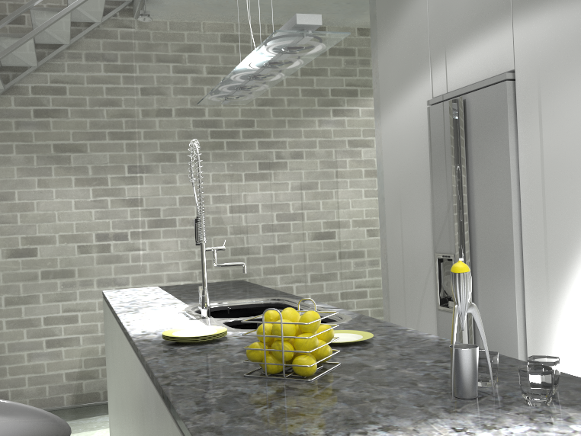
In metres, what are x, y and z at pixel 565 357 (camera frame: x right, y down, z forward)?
(1.22, 0.62, 3.05)

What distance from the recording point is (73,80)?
5147 mm

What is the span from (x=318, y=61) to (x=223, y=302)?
3123 mm

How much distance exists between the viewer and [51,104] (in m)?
5.09

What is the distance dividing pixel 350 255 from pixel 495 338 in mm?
2480

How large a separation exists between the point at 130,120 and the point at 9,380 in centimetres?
218

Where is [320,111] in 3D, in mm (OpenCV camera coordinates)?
(255, -907, 5795)

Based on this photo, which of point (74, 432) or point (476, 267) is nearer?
point (476, 267)

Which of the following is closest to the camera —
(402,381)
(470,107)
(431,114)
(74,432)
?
(402,381)

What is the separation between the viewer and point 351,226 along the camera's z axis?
5874 millimetres

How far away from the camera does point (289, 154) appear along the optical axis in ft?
18.7

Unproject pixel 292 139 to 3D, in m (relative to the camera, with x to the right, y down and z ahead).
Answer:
(0.01, -0.66, 5.71)

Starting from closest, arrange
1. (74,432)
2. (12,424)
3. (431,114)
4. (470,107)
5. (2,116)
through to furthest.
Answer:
(12,424) → (470,107) → (431,114) → (74,432) → (2,116)

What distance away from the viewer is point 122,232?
5.25 m

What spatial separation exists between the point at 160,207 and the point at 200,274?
0.63 metres

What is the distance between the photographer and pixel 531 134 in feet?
10.5

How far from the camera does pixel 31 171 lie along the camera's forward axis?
504 cm

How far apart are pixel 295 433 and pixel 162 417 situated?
0.52 m

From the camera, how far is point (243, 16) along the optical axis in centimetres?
542

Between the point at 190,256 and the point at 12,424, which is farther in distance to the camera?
the point at 190,256

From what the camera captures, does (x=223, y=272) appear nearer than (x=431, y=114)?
No

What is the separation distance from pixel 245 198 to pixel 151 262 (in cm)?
93

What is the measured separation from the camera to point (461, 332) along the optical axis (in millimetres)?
3707
